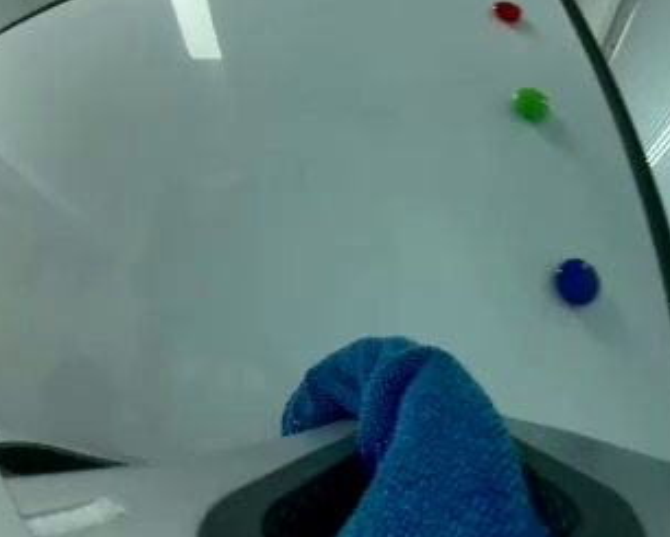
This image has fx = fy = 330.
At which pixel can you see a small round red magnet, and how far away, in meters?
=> (506, 16), 0.268 m
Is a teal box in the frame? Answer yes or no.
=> No.
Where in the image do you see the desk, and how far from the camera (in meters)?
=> I'd need a view that shows the desk, and this one doesn't.
